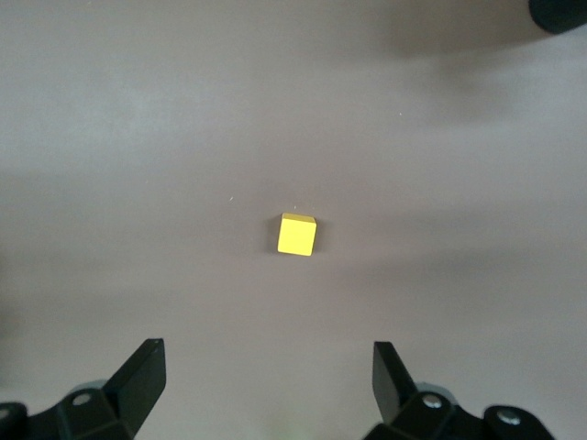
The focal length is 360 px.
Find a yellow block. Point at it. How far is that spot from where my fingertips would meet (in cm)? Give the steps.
Where the fingertips would meet: pixel (272, 350), depth ≈ 16.4 cm
Yellow block: pixel (298, 228), depth ≈ 51.0 cm
Forward = object depth − fingertip depth = 51.0 − 16.4 = 34.6 cm
Right of the fingertips ≈ 1.5 cm
Down from the fingertips ≈ -4.9 cm
Distance = √(forward² + right² + down²) = √(34.6² + 1.5² + (-4.9)²) = 35.0 cm
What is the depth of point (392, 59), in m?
0.512
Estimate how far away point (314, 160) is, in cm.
53.9
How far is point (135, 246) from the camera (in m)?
0.560
